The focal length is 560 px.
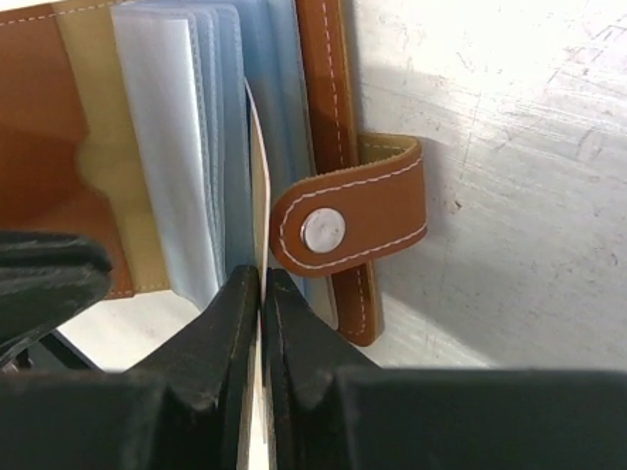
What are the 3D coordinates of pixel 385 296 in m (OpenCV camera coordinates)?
(0.019, 0.017, 0.155)

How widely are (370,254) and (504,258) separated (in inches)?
1.20

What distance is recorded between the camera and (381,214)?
11.9cm

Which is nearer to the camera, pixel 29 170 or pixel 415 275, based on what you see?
pixel 415 275

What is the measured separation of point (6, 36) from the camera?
0.155 meters

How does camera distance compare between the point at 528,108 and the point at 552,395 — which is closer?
the point at 552,395

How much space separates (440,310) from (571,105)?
0.199 feet

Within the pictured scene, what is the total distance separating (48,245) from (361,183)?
74 mm

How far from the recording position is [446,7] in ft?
0.363

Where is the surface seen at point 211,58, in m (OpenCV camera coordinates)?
(-0.023, -0.041, 0.125)

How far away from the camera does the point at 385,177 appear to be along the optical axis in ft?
0.382

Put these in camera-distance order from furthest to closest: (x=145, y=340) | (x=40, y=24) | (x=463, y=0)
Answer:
(x=145, y=340)
(x=40, y=24)
(x=463, y=0)

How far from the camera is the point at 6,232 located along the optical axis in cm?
12.3

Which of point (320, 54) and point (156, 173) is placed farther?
point (156, 173)

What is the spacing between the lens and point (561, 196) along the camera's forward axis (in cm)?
11.4

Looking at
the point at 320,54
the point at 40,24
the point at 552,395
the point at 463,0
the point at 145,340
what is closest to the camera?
the point at 552,395

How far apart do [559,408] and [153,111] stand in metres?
0.138

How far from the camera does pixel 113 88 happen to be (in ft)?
0.536

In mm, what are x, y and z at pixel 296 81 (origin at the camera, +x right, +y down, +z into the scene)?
(-4, -37, 133)

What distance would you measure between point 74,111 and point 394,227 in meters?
0.109

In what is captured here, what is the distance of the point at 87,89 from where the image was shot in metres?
0.164

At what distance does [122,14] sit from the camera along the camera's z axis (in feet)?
0.485

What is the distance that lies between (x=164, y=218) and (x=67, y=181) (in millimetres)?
37
